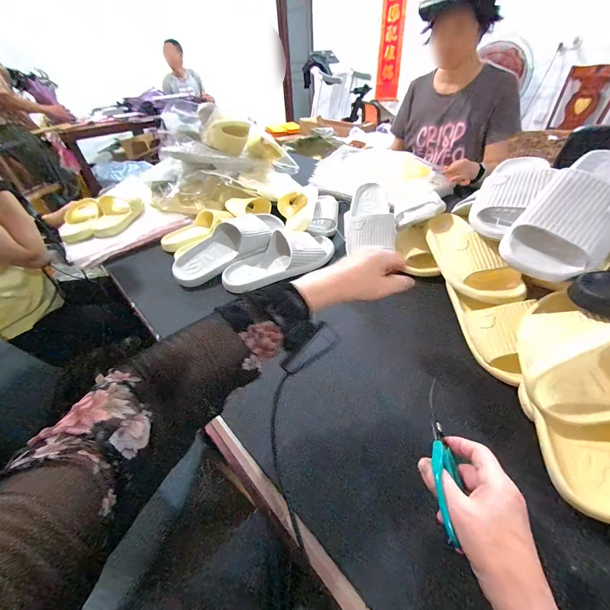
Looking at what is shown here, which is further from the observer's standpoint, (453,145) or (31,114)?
(31,114)

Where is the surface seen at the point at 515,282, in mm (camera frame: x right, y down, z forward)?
(346, -37, 467)

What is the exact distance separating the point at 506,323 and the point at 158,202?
93.6 cm

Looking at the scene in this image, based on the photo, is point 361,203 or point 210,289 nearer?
point 210,289

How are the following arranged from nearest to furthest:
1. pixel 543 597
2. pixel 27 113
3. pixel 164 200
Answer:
pixel 543 597
pixel 164 200
pixel 27 113

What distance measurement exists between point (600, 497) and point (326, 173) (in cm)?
100.1

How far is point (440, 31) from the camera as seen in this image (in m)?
0.935

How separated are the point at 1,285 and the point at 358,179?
3.550 ft

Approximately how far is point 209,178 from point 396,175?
1.995 ft

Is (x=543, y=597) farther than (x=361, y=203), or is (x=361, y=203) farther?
(x=361, y=203)

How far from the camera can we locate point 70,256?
74.8 cm

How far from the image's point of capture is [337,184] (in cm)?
99.3

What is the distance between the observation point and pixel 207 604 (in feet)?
1.007

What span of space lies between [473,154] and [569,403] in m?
1.114

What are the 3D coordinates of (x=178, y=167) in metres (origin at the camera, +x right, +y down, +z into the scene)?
(-0.427, -0.463, 0.957)

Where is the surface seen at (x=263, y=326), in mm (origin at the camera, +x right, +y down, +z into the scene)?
(-42, 21, 287)

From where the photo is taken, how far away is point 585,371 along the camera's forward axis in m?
0.291

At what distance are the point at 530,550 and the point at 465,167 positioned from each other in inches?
38.89

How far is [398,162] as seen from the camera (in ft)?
3.172

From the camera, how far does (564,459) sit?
0.298 metres

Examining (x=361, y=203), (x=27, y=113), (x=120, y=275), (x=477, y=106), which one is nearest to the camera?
(x=361, y=203)

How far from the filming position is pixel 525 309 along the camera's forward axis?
0.404 metres

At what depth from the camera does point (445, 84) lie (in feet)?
3.494
